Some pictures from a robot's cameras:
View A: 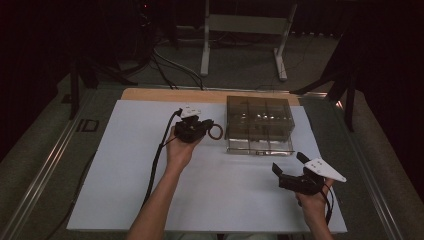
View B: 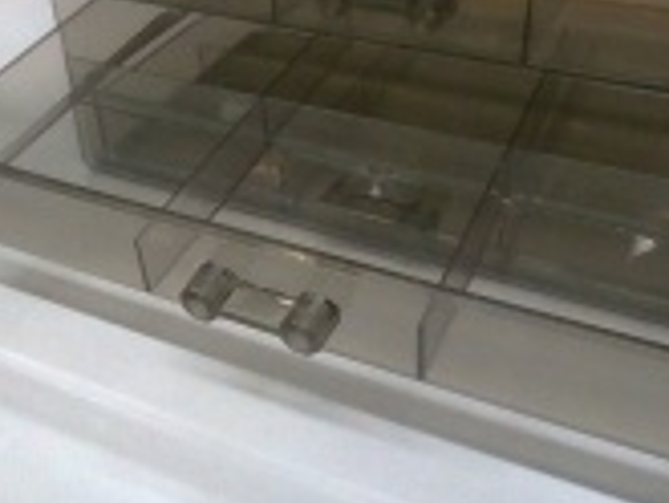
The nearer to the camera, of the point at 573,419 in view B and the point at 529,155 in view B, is the point at 573,419 in view B.
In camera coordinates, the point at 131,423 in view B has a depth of 22.8 cm.
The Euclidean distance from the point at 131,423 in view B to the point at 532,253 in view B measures 12.0 cm.
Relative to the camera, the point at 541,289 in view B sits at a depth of 26.0 cm.
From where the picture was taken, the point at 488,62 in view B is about 22.9 cm away.
